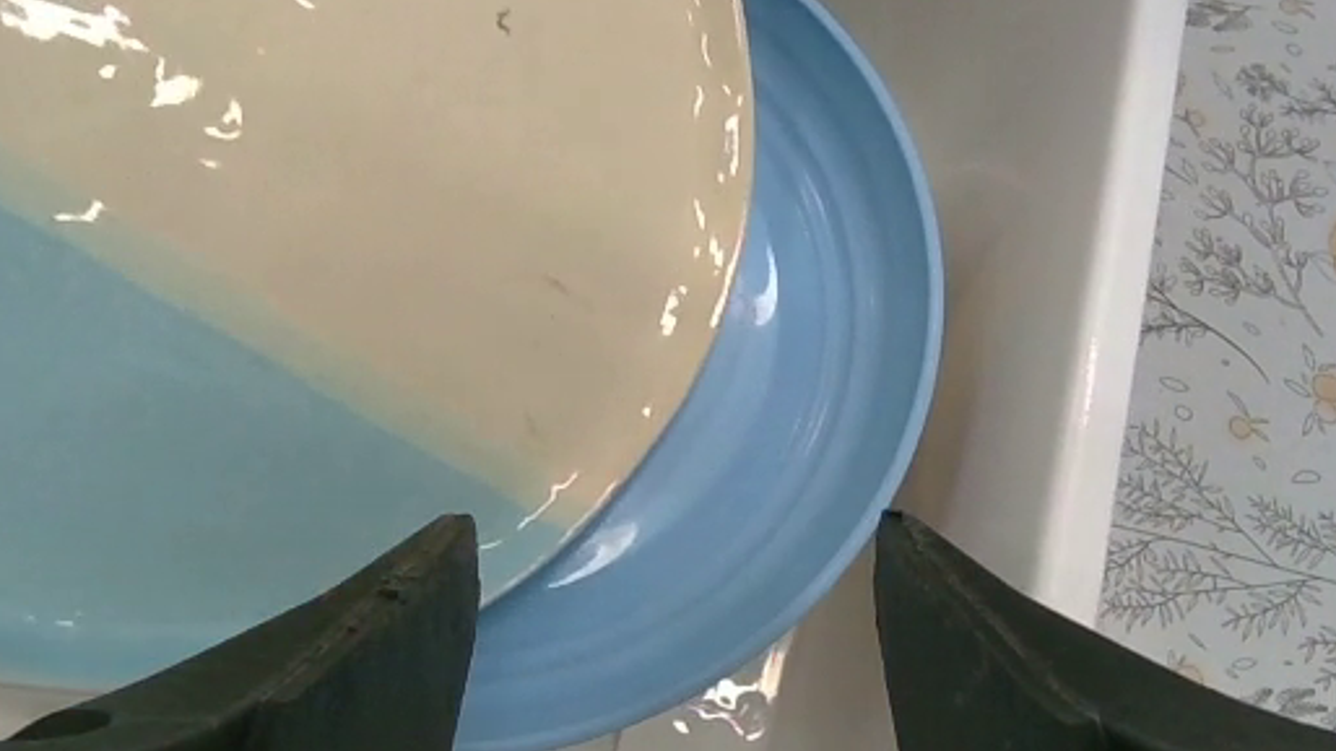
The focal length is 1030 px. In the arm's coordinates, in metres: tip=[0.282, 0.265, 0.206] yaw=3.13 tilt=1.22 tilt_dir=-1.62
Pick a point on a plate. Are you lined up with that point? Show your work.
Plate: pixel (778, 463)
Spot straight below the gripper: (656, 597)
Offset right in the picture ≈ 0.025 m
Offset up in the picture ≈ 0.027 m
Picture right, in the arm's axes = (cos(yaw), sin(yaw)) = (cos(3.13), sin(3.13)) = (-1.000, 0.012)
Picture up, in the arm's axes = (-sin(yaw), cos(yaw)) = (-0.012, -1.000)
Move = offset right · picture right + offset up · picture up = 0.025 · (-1.000, 0.012) + 0.027 · (-0.012, -1.000) = (-0.025, -0.027) m
New position = tip + move = (0.282, 0.265) + (-0.025, -0.027) = (0.257, 0.238) m
Distance to move = √((-0.025)² + (-0.027)²) = 0.037 m
Lined up (within 0.02 m)? 0.037 ≥ 0.02, so no
